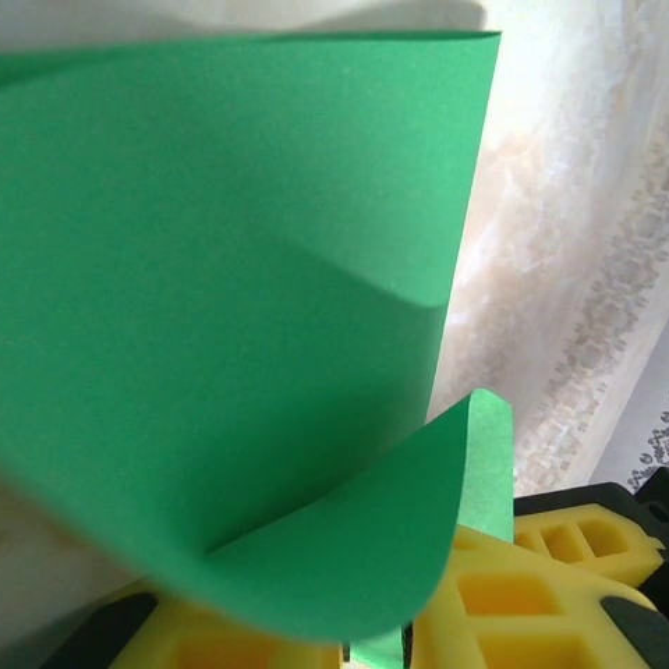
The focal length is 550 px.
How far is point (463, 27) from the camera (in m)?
0.074
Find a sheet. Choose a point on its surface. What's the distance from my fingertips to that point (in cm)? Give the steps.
Where the fingertips would meet: at (377, 539), depth ≈ 9.4 cm
Sheet: at (213, 279), depth ≈ 5.3 cm
Forward = object depth - fingertip depth = 5.3 - 9.4 = -4.1 cm
Right of the fingertips ≈ -1.6 cm
Down from the fingertips ≈ -4.0 cm
Distance = sqrt(forward^2 + right^2 + down^2) = sqrt((-4.1)^2 + (-1.6)^2 + (-4.0)^2) = 5.9 cm
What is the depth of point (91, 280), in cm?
4.3
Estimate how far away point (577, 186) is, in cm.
14.2
